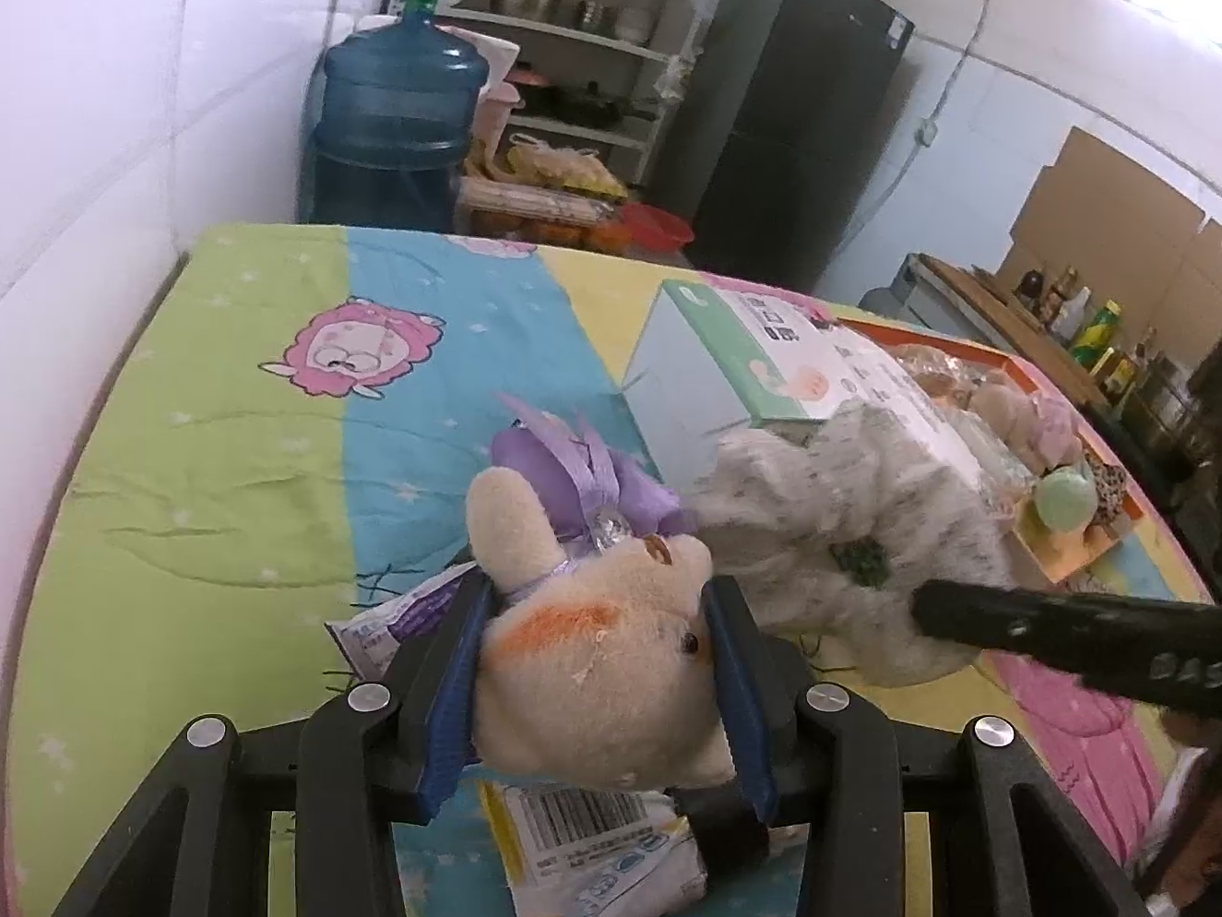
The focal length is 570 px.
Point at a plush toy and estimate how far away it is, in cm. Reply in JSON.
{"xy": [597, 656], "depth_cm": 9.1}
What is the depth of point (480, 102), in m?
1.101
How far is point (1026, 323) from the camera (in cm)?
119.9
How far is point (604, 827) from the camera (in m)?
0.112
